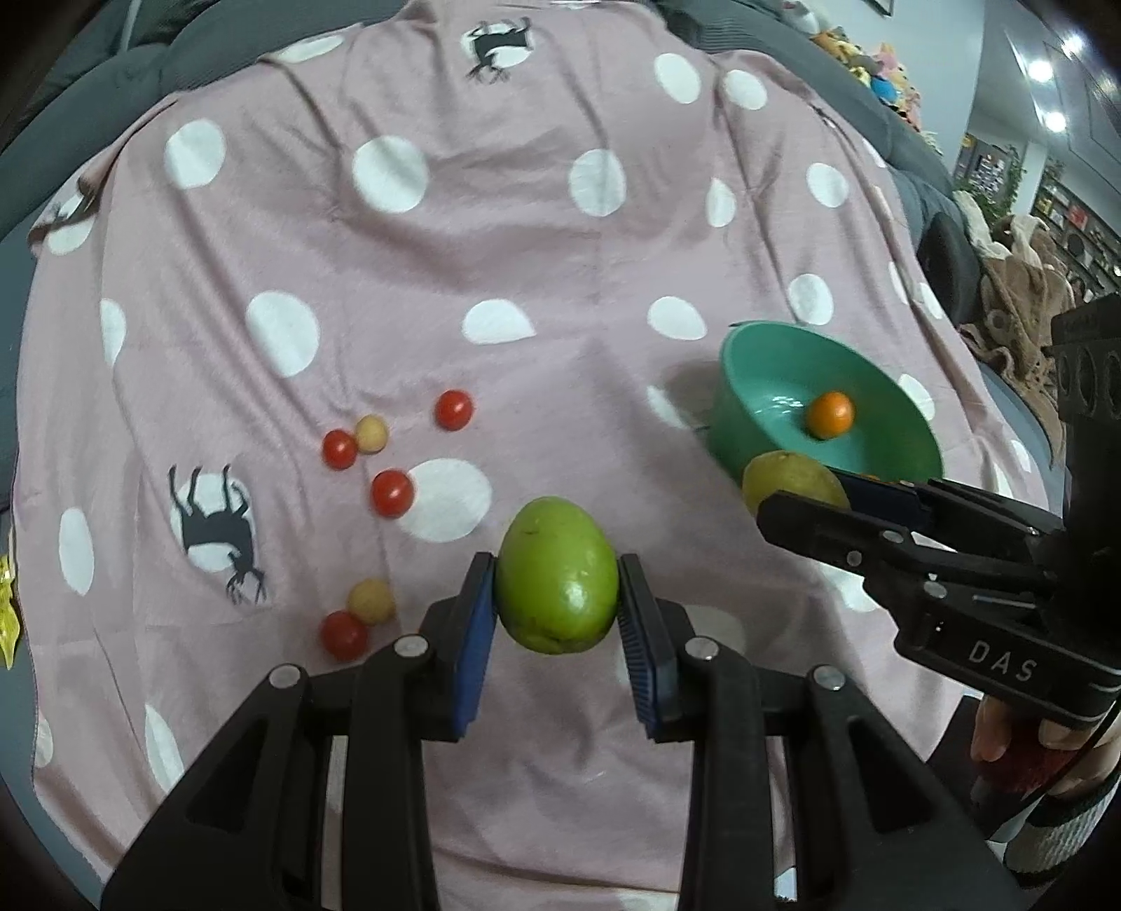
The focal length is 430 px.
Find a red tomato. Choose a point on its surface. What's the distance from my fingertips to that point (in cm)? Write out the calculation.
Where the fingertips would meet: at (560, 569), depth ≈ 13.1 cm
Red tomato: at (391, 491), depth ≈ 25.7 cm
Ahead = object depth - fingertip depth = 25.7 - 13.1 = 12.6 cm
Right of the fingertips ≈ -10.7 cm
Down from the fingertips ≈ -1.3 cm
Distance = √(ahead² + right² + down²) = √(12.6² + (-10.7)² + (-1.3)²) = 16.6 cm
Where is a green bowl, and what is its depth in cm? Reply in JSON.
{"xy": [776, 368], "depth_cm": 34.8}
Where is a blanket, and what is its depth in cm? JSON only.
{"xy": [534, 207], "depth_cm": 34.5}
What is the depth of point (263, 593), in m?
0.210
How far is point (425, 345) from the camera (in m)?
0.337
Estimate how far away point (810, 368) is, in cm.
34.3
